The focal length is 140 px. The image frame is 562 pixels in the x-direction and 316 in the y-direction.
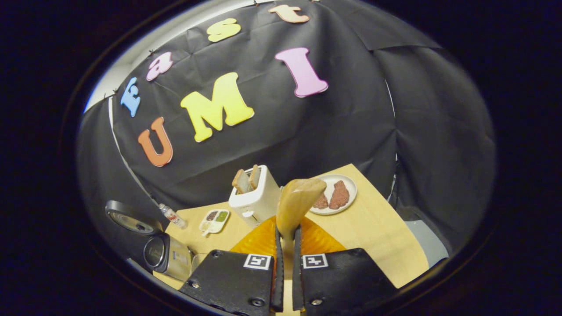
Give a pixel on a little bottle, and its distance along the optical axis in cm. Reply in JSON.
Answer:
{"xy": [172, 215], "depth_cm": 48.6}

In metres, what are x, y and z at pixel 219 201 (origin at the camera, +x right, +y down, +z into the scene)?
(-0.392, 0.282, 0.770)

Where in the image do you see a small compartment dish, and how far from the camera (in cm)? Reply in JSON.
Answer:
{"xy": [214, 219], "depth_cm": 53.1}

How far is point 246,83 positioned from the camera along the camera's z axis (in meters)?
0.555

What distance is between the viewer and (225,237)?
43.1 cm

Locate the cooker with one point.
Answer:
(169,252)

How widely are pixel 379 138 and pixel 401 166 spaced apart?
0.887 ft

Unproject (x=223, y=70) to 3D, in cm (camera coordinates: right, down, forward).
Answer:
(-30.0, -52.6, 51.8)

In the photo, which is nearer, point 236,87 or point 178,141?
point 236,87

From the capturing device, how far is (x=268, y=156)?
0.677 meters

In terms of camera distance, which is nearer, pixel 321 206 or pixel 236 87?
pixel 321 206

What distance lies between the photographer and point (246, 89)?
22.27 inches

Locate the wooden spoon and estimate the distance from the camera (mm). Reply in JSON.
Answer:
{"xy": [301, 198], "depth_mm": 94}

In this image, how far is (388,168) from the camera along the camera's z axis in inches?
28.92

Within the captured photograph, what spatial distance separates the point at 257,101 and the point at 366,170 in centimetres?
74.4

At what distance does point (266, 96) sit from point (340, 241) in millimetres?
684

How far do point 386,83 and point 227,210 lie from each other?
111.4cm

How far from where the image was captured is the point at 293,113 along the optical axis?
60.1cm

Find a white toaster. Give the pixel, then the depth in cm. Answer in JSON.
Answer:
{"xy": [255, 192], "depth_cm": 38.7}

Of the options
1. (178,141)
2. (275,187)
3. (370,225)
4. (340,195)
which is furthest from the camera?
(178,141)

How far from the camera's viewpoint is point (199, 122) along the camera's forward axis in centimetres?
61.1

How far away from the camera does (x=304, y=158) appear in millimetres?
691
